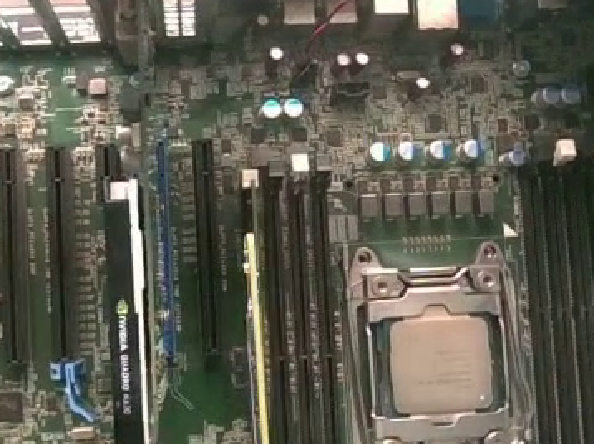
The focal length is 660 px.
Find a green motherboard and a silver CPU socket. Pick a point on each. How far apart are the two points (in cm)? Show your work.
Green motherboard: at (248, 108), depth: about 28.7 cm
Silver CPU socket: at (437, 365), depth: about 27.8 cm
Gap across the image: about 13.6 cm
Depth gap = 28.7 - 27.8 = 0.9 cm
Total distance = sqrt(gap across the image^2 + depth gap^2) = sqrt(13.6^2 + 0.9^2) = 13.6 cm
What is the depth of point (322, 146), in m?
0.288
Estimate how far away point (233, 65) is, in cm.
28.8
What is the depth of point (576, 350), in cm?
28.8
